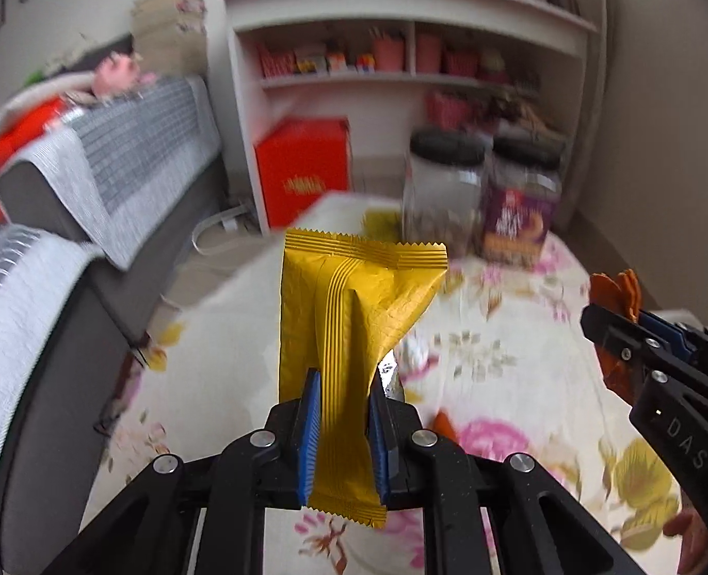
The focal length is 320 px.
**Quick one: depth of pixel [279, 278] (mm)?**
425 mm

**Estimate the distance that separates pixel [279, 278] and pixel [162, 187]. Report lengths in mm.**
513 mm

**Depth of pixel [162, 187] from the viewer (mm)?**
668 mm

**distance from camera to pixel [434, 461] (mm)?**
63 mm

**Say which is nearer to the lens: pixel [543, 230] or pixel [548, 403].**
Pixel [548, 403]

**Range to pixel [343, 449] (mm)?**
100 mm

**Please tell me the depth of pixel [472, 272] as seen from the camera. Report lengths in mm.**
400 mm

